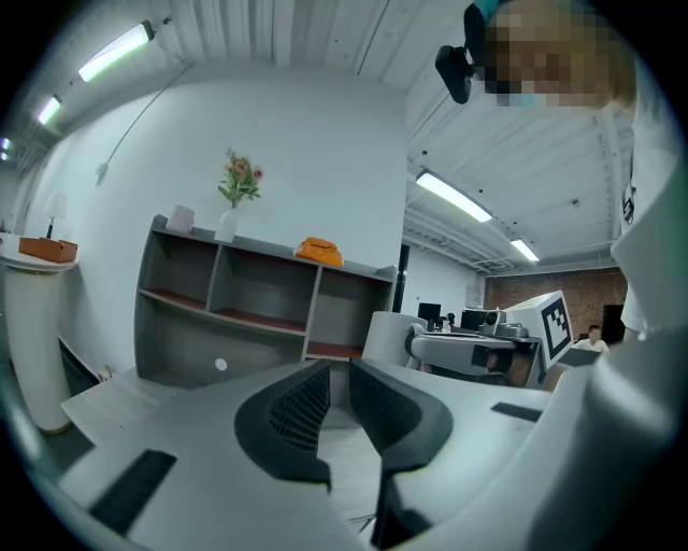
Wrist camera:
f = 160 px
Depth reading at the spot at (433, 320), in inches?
About 98.1 inches.
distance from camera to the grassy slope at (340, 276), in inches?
I can't spot any grassy slope.
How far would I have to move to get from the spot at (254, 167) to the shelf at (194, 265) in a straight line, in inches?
Best guess: 16.7 inches.
